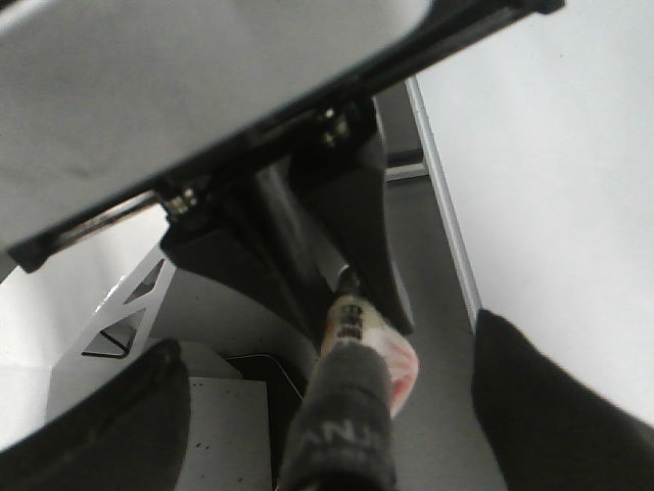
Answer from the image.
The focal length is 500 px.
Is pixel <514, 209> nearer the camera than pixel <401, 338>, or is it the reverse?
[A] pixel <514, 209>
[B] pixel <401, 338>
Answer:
[B]
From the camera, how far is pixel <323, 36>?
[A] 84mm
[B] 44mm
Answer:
[A]
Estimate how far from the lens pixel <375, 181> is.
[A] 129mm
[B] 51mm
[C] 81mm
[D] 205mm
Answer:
[A]
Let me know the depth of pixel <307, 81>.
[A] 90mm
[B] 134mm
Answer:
[A]
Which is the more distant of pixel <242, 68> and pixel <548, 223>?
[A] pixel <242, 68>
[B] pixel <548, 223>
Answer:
[B]
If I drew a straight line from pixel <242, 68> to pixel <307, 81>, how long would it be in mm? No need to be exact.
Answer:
12mm.
